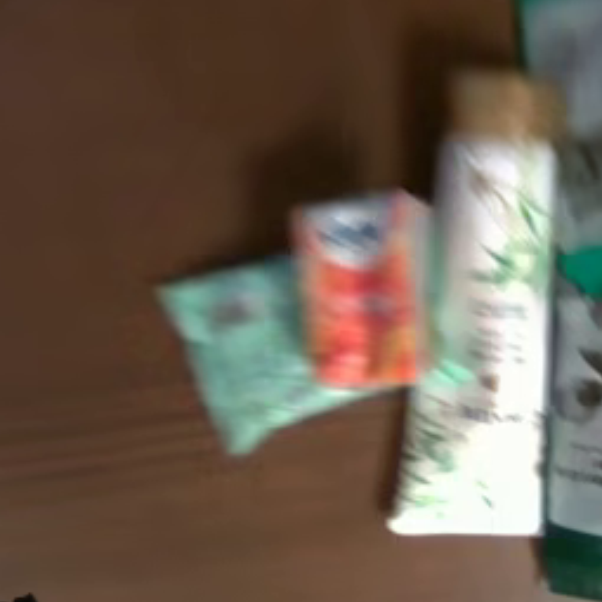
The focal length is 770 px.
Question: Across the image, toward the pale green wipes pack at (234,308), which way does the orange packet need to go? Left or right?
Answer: Left

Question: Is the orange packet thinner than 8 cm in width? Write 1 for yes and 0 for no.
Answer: 1

